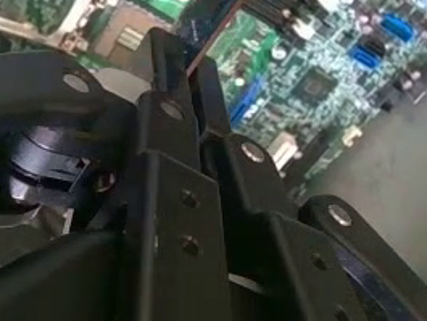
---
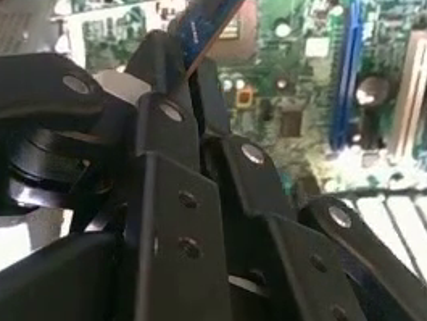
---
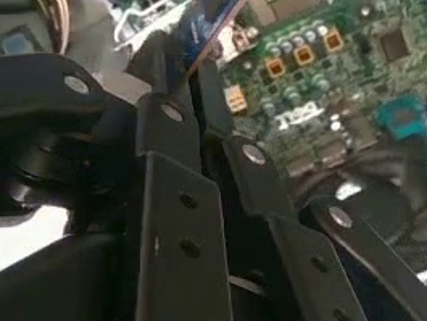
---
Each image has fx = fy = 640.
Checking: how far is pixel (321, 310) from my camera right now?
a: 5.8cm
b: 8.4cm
b: 8.4cm

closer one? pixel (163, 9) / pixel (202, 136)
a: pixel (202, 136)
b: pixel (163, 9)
a: pixel (202, 136)

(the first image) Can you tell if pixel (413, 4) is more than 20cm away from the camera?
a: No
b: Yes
b: Yes

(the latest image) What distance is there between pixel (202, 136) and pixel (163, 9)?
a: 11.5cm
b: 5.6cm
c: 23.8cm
c: 23.8cm

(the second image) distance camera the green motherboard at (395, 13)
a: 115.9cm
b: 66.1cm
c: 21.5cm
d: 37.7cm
d: 37.7cm

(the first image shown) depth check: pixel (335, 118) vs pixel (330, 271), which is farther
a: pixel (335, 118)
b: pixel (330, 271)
a: pixel (335, 118)

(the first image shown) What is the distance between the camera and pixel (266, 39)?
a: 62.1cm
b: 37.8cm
b: 37.8cm

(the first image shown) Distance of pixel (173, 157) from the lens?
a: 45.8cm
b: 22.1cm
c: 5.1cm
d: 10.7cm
d: 10.7cm

